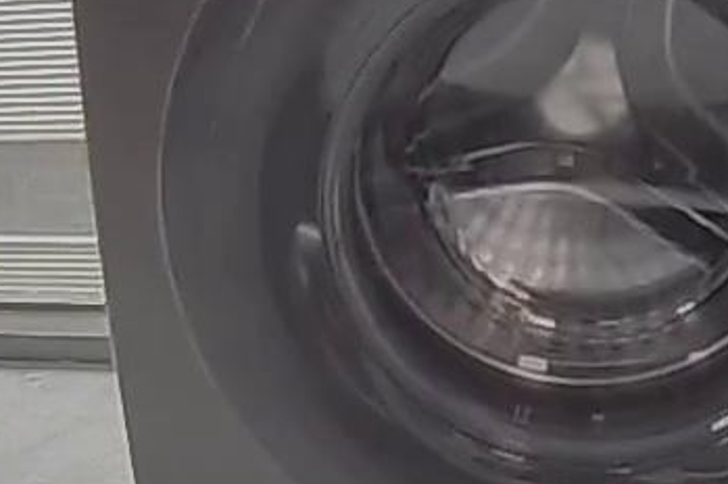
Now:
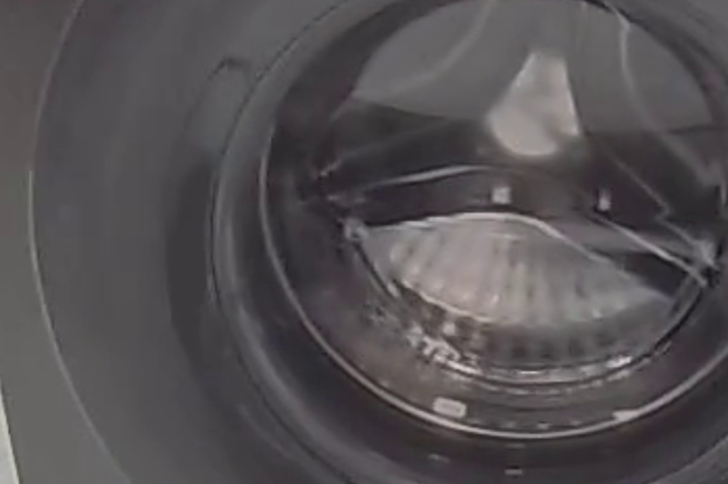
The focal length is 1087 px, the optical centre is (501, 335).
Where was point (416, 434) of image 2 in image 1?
[504, 386]
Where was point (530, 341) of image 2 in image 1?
[596, 301]
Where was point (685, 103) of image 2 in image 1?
out of view
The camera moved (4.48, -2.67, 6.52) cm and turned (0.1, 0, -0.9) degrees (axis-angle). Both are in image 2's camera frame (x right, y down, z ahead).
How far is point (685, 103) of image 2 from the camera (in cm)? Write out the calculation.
Same point in image 1: out of view, so can't triangulate
Estimated depth ≈ 50.1 cm
